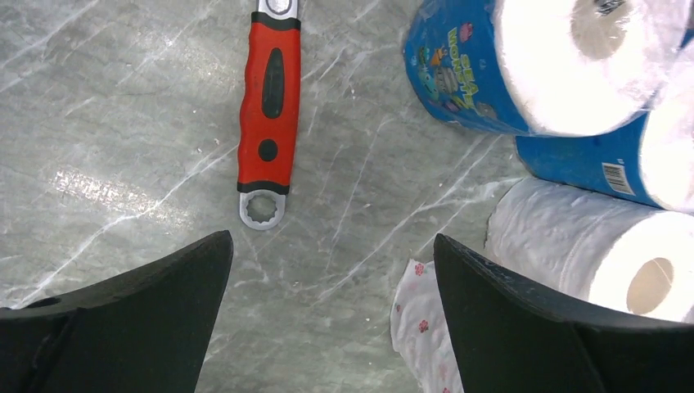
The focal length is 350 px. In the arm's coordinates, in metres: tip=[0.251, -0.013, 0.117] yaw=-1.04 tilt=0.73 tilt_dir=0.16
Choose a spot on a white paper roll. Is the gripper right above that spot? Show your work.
White paper roll: pixel (666, 163)
Going straight down, the gripper lands at: (291, 192)
Offset right in the image: about 0.198 m
Offset up in the image: about 0.027 m
Image right, in the arm's axes = (cos(yaw), sin(yaw)) = (cos(-1.04), sin(-1.04)) = (0.506, -0.862)
Image up, in the arm's axes = (-sin(yaw), cos(yaw)) = (0.862, 0.506)
Move = offset right * image right + offset up * image up = 0.198 * (0.506, -0.862) + 0.027 * (0.862, 0.506) = (0.123, -0.157) m
Target = tip + move = (0.251, -0.013) + (0.123, -0.157) = (0.374, -0.170) m
Length of the move = sqrt(0.123^2 + (-0.157)^2) = 0.199 m
Lined up (within 0.02 m)? 0.199 >= 0.02, so no
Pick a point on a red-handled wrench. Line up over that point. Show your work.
Red-handled wrench: pixel (273, 65)
Going straight down, the gripper lands at: (291, 192)
Offset right in the image: about -0.012 m
Offset up in the image: about 0.082 m
Image right, in the arm's axes = (cos(yaw), sin(yaw)) = (cos(-1.04), sin(-1.04)) = (0.506, -0.862)
Image up, in the arm's axes = (-sin(yaw), cos(yaw)) = (0.862, 0.506)
Move = offset right * image right + offset up * image up = -0.012 * (0.506, -0.862) + 0.082 * (0.862, 0.506) = (0.065, 0.052) m
Target = tip + move = (0.251, -0.013) + (0.065, 0.052) = (0.316, 0.039) m
Length of the move = sqrt(0.065^2 + 0.052^2) = 0.083 m
Already lined up (within 0.02 m)? 0.083 >= 0.02, so no
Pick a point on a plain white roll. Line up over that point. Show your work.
Plain white roll: pixel (603, 247)
Going straight down, the gripper lands at: (291, 192)
Offset right in the image: about 0.171 m
Offset up in the image: about -0.024 m
Image right, in the arm's axes = (cos(yaw), sin(yaw)) = (cos(-1.04), sin(-1.04)) = (0.506, -0.862)
Image up, in the arm's axes = (-sin(yaw), cos(yaw)) = (0.862, 0.506)
Move = offset right * image right + offset up * image up = 0.171 * (0.506, -0.862) + (-0.024) * (0.862, 0.506) = (0.066, -0.160) m
Target = tip + move = (0.251, -0.013) + (0.066, -0.160) = (0.317, -0.173) m
Length of the move = sqrt(0.066^2 + (-0.160)^2) = 0.173 m
Already lined up (within 0.02 m)? 0.173 >= 0.02, so no
